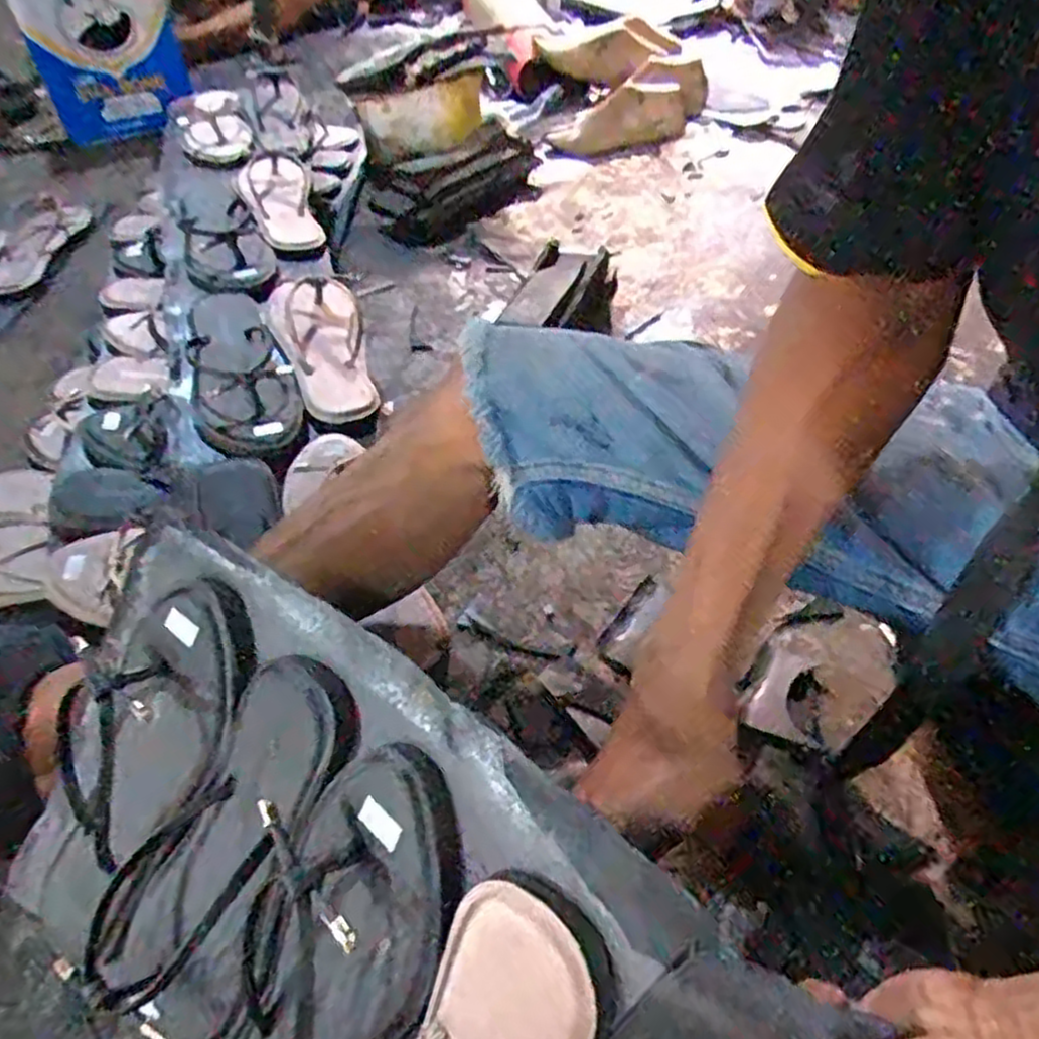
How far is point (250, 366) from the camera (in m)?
0.71
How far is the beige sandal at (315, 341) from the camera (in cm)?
76.4
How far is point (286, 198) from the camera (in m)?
0.91
